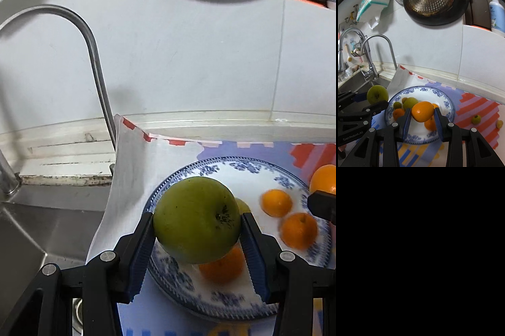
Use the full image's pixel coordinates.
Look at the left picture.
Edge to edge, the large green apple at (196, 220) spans 46 mm.
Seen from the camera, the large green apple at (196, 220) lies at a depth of 94 mm.
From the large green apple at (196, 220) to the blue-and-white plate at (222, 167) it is 200 mm.
